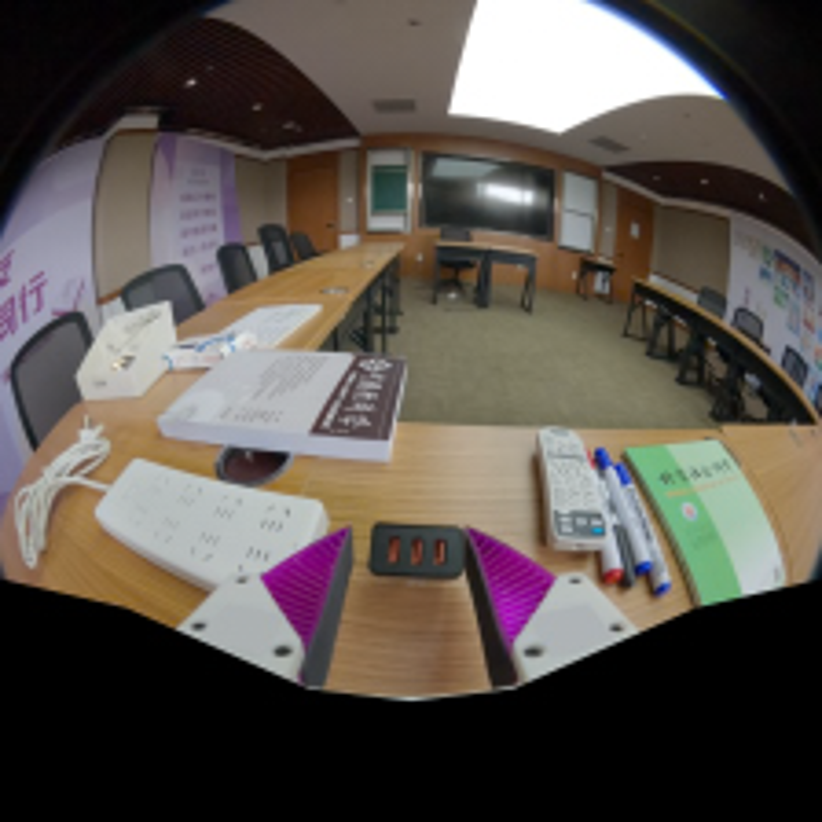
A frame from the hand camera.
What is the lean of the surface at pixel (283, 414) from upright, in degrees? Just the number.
88
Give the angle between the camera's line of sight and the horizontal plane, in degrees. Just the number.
33
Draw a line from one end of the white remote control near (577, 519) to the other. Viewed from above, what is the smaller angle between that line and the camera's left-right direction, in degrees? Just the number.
79
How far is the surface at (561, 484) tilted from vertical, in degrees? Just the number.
88
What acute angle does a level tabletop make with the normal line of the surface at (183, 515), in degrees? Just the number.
90
